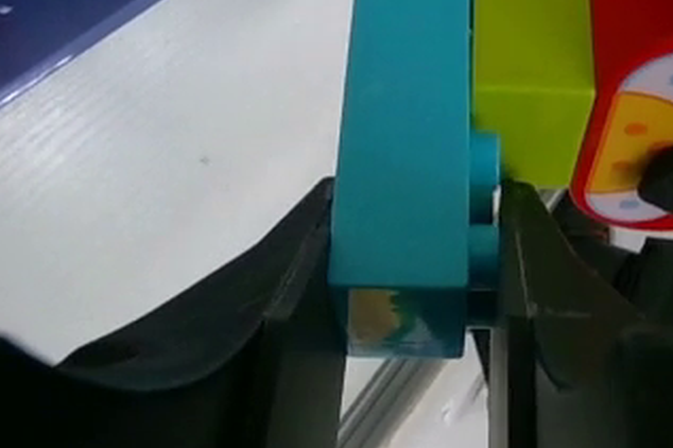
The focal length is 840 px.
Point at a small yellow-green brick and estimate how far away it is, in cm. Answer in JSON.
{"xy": [533, 24], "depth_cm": 13.3}
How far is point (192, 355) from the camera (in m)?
0.071
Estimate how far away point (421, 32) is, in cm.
13.3
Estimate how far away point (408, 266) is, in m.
0.113
